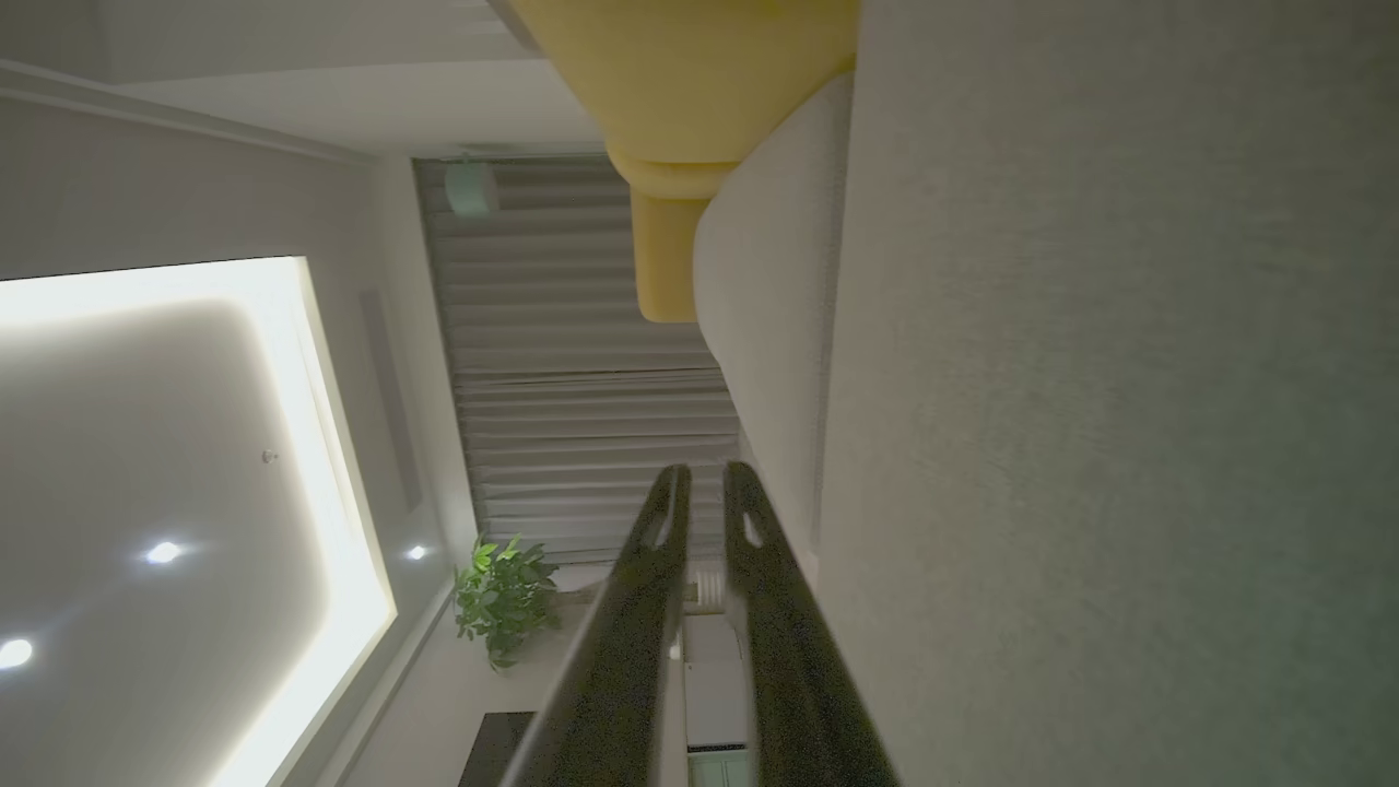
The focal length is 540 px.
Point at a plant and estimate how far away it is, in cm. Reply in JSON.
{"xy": [503, 591], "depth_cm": 339.2}
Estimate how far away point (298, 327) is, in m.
2.85
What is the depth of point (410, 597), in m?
3.71
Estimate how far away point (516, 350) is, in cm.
376.5
